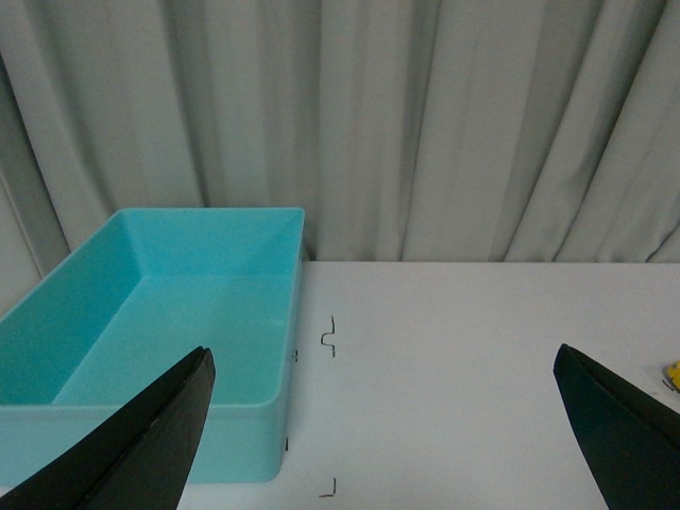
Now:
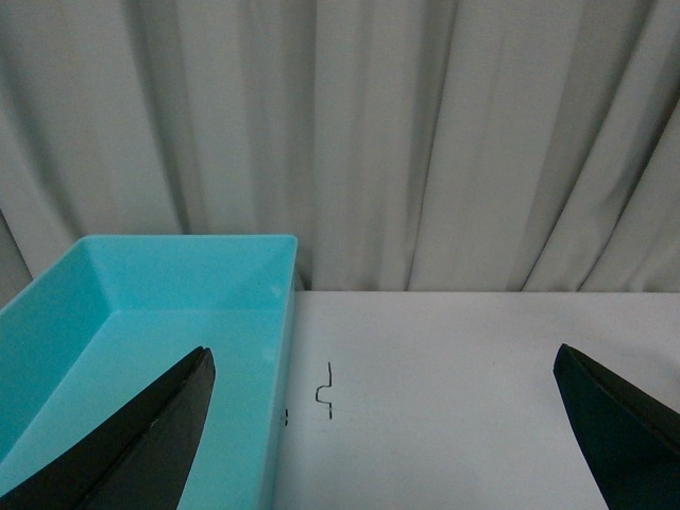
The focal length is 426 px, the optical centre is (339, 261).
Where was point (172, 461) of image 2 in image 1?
on the gripper
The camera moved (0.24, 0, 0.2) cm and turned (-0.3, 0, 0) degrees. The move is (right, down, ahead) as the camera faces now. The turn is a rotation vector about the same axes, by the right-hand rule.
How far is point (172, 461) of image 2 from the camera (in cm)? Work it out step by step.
Same point in image 1: it moves with the camera, so can't triangulate
Estimated depth ≈ 8.1 cm
